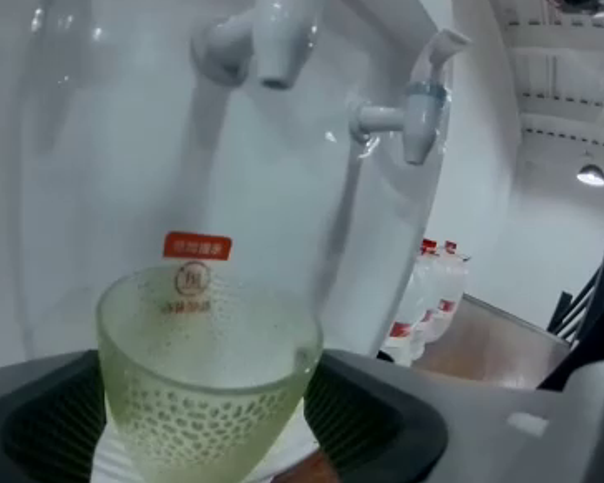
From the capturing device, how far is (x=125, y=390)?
5.4 cm

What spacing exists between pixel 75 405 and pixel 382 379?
90mm

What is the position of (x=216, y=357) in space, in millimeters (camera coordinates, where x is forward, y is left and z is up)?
(102, 36, -53)

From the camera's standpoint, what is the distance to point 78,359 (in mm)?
54

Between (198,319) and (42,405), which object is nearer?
(42,405)

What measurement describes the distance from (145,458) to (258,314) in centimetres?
7.2

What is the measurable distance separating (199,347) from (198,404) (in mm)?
51

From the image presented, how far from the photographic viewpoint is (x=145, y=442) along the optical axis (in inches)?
2.29

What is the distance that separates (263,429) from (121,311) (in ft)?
0.21

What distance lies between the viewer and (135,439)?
5.9 centimetres

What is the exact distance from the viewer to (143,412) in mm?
54

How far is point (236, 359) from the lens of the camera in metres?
0.10

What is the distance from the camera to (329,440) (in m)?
0.08

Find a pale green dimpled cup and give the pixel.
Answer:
(208, 380)

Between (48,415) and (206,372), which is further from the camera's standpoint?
(206,372)

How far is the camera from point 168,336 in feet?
0.30

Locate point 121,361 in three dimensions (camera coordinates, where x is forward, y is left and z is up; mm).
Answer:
(52, 46, -34)

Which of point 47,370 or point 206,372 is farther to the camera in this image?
point 206,372
